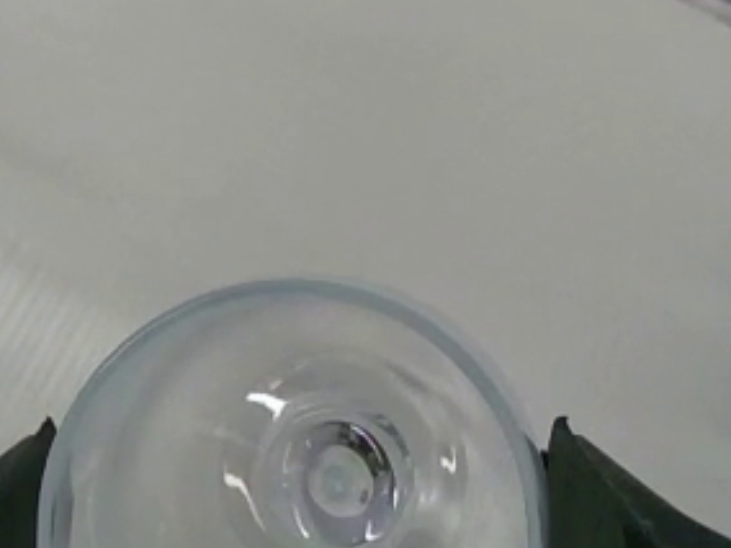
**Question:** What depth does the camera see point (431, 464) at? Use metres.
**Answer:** 0.140 m.

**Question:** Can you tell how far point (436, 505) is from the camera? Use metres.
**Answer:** 0.139 m.

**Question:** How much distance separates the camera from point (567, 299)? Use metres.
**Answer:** 0.359 m.

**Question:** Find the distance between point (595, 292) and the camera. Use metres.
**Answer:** 0.360 m.

